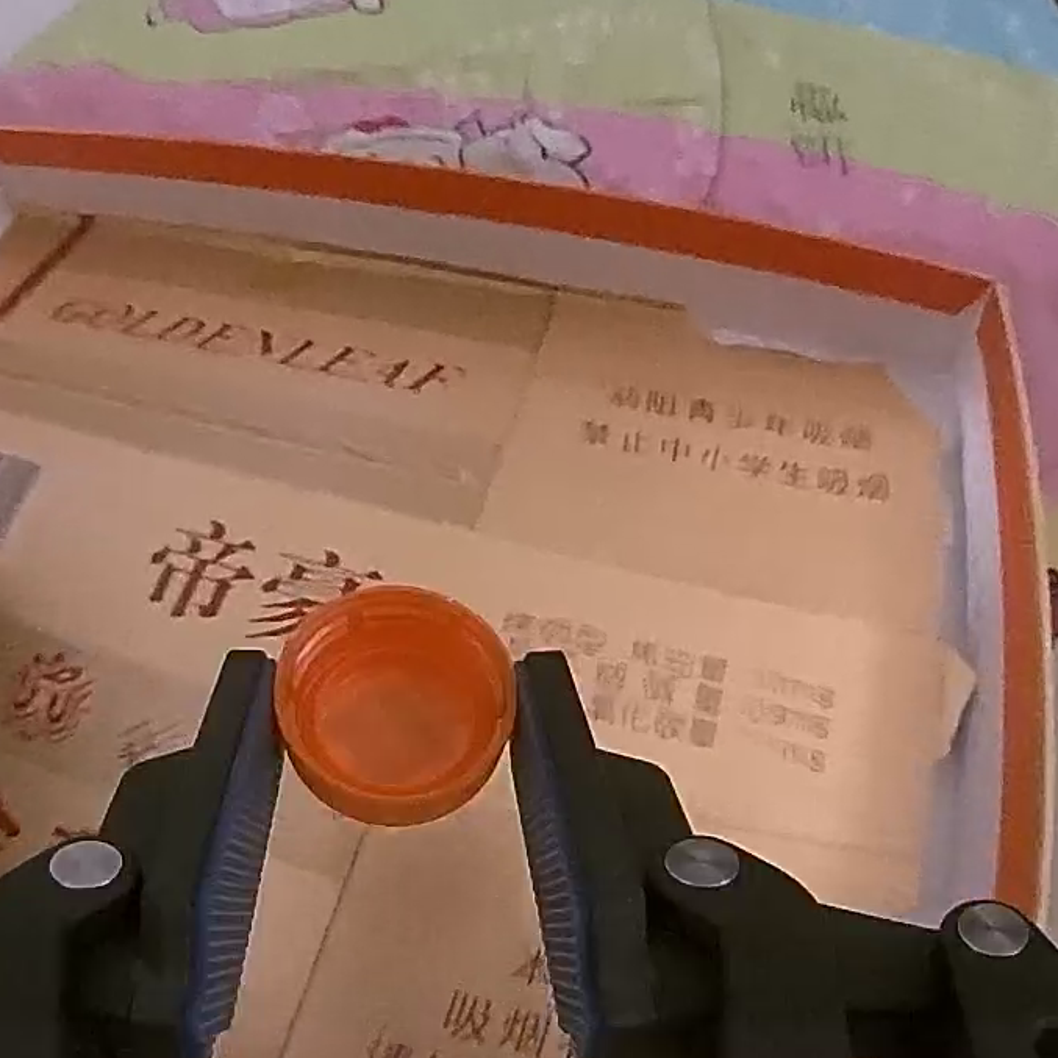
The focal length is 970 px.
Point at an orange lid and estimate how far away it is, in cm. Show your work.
Pixel: (389, 688)
Endpoints: (395, 586), (395, 824)
Size in the image = 824 - 586 = 238 px
Physical size ~ 3.0 cm
Distance from the camera = focal length * physical size / size in the image = 970 * 3.0 / 238 = 12.2 cm
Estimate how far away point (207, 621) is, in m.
0.188
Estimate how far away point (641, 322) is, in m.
0.239
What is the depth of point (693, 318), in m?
0.239
